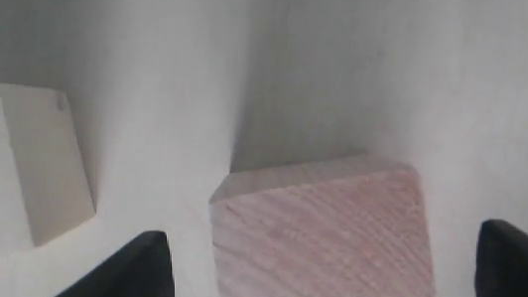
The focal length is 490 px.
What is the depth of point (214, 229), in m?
0.11
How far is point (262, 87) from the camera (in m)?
0.16
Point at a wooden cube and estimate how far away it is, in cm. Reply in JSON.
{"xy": [323, 256], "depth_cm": 10.8}
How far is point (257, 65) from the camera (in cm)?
15.6
